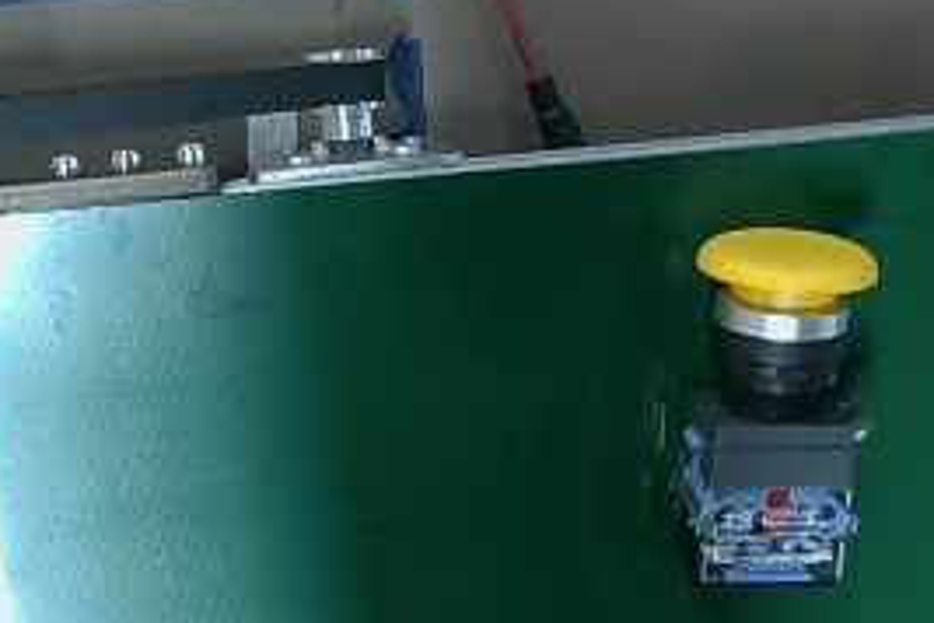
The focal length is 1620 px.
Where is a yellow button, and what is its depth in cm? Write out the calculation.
Pixel: (788, 271)
Opposite edges: (701, 269), (876, 269)
Span in pixels = 876 - 701 = 175 px
Physical span ~ 3.8 cm
Depth = focal length * physical span / span in pixels = 1620 * 3.8 / 175 = 35.2 cm
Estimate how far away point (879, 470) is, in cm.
38.9
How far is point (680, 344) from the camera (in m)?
0.378
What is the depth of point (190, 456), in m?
0.379
